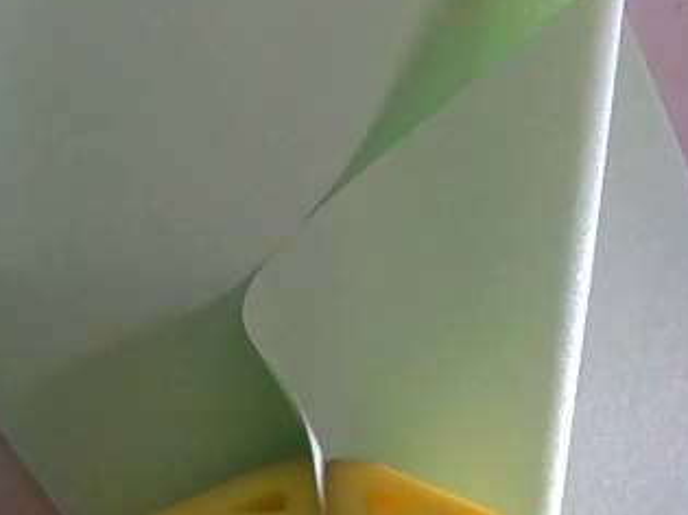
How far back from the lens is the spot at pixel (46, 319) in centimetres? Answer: 7.9 cm
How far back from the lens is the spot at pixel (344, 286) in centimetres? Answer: 9.7 cm
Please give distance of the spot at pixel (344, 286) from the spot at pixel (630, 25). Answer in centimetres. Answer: 6.1 cm
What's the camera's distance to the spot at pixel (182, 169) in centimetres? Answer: 8.4 cm
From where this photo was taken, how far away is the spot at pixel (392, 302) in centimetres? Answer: 10.0 cm
